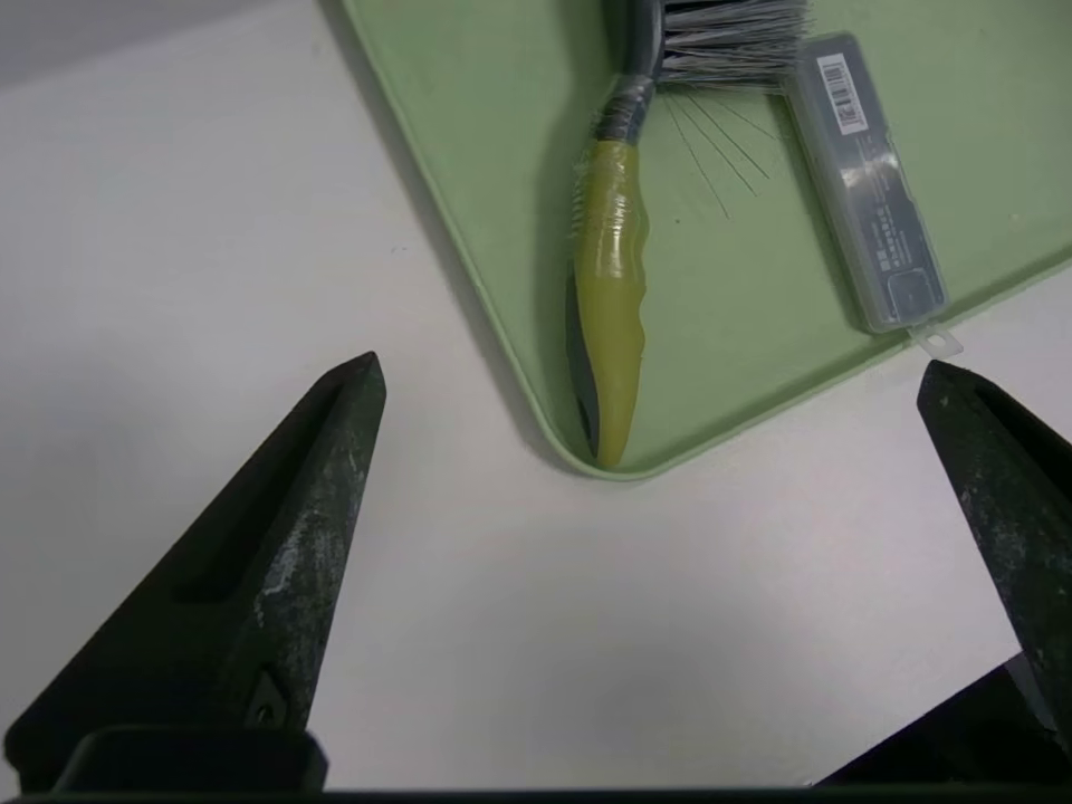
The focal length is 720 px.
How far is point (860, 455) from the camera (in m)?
0.303
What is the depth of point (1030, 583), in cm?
9.4
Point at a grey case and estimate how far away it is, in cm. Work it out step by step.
Location: (865, 185)
Edge pixels: (821, 197), (901, 168)
Apparent size = √((901 - 821)² + (197 - 168)²) = 85 px
True size ≈ 3.6 cm
Distance from the camera = focal length × true size / apparent size = 720 × 3.6 / 85 = 30.5 cm
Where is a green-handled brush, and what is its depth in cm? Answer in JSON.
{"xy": [610, 252], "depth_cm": 25.7}
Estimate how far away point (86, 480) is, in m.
0.247
